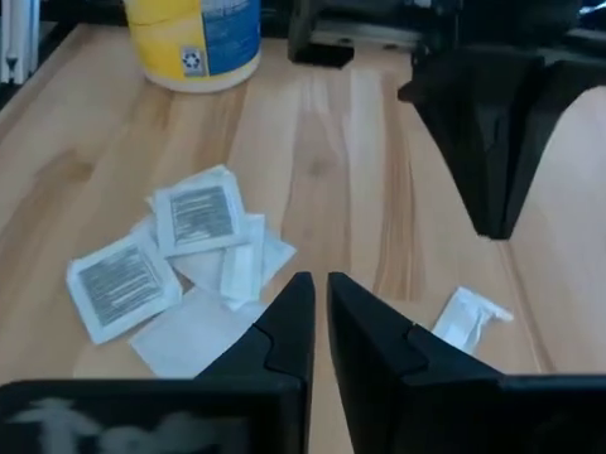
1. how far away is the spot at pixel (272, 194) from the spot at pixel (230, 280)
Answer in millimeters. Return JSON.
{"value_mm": 71}
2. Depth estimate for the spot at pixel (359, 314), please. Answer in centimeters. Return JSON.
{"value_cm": 8.0}
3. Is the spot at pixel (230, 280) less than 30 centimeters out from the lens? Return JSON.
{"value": true}
